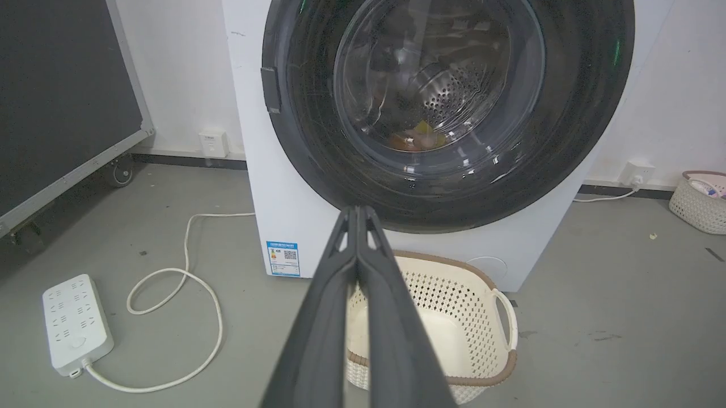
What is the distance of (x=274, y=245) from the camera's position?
0.606 meters

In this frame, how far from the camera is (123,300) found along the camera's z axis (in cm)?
62.0

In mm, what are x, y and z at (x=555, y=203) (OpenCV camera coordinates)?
(363, 10, 513)

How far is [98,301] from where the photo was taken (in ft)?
1.945

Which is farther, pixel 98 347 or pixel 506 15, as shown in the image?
pixel 98 347

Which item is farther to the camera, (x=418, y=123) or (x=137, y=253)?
(x=137, y=253)

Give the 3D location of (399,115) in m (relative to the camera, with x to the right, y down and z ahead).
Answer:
(0.065, -0.142, 0.477)

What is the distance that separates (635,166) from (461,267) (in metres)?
1.008

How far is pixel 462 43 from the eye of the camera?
40.6 centimetres

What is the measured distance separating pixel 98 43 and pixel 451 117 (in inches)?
40.77

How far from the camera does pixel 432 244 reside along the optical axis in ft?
1.916

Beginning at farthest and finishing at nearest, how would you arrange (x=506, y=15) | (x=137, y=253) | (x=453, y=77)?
(x=137, y=253) > (x=453, y=77) > (x=506, y=15)

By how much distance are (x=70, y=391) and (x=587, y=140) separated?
95.9cm

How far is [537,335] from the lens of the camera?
1.990 feet

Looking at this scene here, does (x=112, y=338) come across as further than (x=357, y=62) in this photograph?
Yes

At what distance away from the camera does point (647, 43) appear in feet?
1.179

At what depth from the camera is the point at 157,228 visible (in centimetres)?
82.8

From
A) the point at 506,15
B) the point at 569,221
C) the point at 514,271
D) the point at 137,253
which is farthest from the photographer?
the point at 569,221

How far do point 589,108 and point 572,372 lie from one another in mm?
520

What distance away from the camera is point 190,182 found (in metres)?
1.044

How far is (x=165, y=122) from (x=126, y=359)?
85.2 centimetres

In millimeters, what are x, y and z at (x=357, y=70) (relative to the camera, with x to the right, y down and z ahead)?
(-7, -199, 430)

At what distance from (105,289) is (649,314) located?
52.70 inches
